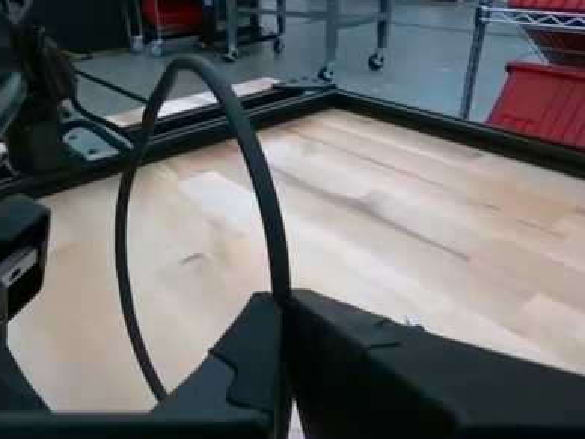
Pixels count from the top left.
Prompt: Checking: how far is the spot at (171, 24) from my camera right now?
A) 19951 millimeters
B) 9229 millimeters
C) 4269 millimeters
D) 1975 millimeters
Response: C) 4269 millimeters

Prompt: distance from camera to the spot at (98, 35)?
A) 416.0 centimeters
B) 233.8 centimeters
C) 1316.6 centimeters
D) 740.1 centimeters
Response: A) 416.0 centimeters

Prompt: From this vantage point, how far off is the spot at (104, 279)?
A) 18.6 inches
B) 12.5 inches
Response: B) 12.5 inches

